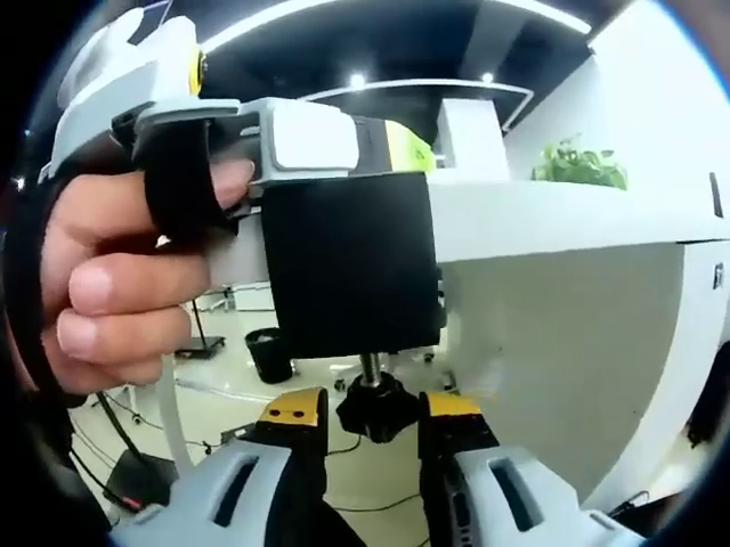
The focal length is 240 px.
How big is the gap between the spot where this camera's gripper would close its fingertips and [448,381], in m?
1.104

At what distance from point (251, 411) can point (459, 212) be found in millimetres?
1278

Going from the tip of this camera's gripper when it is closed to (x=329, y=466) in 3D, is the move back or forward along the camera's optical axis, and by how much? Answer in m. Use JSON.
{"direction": "forward", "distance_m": 0.514}

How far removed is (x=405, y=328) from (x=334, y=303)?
0.022 metres

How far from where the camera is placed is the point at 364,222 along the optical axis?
64 millimetres

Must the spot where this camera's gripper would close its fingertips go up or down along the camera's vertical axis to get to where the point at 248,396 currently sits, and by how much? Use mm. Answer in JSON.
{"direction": "down", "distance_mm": 610}

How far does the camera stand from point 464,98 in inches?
96.78

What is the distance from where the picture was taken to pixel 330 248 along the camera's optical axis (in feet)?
0.215

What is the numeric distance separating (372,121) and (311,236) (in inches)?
2.24

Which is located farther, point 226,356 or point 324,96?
point 324,96

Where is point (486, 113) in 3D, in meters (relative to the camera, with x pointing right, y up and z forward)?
(1.466, 2.125, 2.415)

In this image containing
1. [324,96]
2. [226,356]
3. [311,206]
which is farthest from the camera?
[324,96]

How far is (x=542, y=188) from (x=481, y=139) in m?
3.232

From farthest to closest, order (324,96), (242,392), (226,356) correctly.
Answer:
(324,96), (226,356), (242,392)

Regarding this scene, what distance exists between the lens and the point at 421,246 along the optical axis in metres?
0.065

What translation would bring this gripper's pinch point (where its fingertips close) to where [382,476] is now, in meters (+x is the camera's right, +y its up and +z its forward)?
(0.014, -0.615, 0.464)

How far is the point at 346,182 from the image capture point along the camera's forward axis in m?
0.063

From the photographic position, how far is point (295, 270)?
6.6 cm

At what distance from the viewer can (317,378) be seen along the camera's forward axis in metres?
1.268

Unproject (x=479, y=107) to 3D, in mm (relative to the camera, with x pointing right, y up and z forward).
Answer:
(1379, 2206, 2413)

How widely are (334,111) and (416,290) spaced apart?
0.208ft

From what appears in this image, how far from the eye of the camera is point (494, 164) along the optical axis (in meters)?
2.521

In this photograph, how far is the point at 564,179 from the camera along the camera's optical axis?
1.983 ft

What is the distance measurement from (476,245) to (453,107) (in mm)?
3395

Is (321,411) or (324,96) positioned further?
(324,96)

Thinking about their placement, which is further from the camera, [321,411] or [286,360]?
[286,360]

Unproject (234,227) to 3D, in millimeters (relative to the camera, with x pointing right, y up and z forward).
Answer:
(-48, 16, 72)
